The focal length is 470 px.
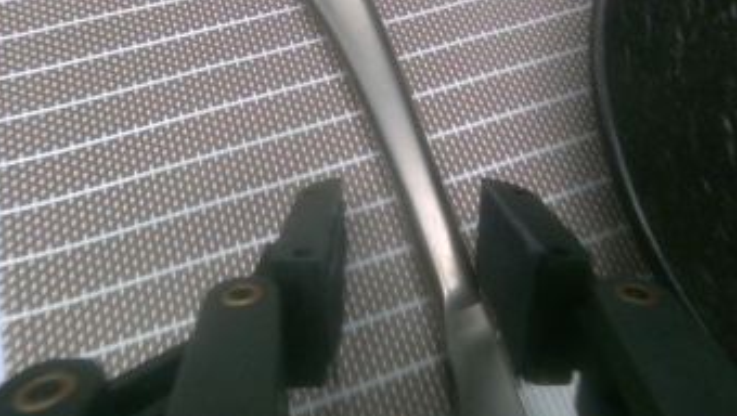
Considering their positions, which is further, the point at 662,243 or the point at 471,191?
the point at 471,191

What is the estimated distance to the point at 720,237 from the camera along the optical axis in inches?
3.93

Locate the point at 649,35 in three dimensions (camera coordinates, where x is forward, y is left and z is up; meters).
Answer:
(0.111, -0.068, 0.042)

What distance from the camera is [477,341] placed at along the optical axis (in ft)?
0.297

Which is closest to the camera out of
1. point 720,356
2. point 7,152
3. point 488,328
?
point 720,356

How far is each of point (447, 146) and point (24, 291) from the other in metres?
0.106

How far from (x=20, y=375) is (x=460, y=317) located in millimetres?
72

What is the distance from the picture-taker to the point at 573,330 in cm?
7.3

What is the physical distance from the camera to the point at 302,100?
0.124 m

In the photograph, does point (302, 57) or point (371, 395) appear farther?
point (302, 57)

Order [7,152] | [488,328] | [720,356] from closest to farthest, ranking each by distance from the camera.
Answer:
[720,356], [488,328], [7,152]

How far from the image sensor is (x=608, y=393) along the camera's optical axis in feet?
0.209

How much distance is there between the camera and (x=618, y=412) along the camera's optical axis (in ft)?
0.201

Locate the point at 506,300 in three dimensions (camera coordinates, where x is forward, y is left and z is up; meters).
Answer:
(0.081, -0.023, -0.016)

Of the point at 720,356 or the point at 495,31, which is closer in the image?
the point at 720,356

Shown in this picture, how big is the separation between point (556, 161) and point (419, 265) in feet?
0.150

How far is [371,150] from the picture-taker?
0.396 feet

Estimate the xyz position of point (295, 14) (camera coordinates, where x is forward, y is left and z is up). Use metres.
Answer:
(0.132, 0.021, 0.055)

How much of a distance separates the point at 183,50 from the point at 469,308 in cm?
10.0

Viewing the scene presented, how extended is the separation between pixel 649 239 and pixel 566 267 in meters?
0.034

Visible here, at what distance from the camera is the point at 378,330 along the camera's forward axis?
10.7 centimetres

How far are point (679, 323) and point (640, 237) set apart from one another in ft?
0.116

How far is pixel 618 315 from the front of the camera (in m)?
0.063
